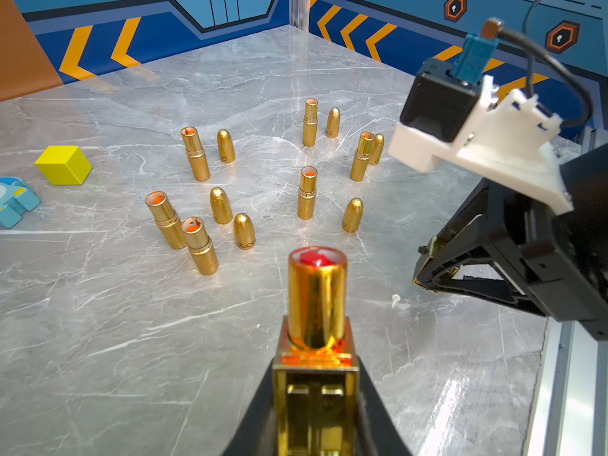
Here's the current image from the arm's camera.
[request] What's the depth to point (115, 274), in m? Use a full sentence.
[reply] The camera is separated from point (115, 274) by 0.24 meters.
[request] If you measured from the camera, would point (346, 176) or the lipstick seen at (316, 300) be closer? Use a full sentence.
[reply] In the depth comparison of point (346, 176) and the lipstick seen at (316, 300), the closer one is the lipstick seen at (316, 300).
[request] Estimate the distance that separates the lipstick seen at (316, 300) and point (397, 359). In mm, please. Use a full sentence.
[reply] The real-world distance between the lipstick seen at (316, 300) and point (397, 359) is approximately 182 millimeters.
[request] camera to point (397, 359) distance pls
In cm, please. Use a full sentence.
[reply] Point (397, 359) is at a depth of 21 centimeters.
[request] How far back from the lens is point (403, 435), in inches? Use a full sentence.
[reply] The camera is separated from point (403, 435) by 7 inches.
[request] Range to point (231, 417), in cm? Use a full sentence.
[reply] Looking through the camera, point (231, 417) is about 18 centimeters away.
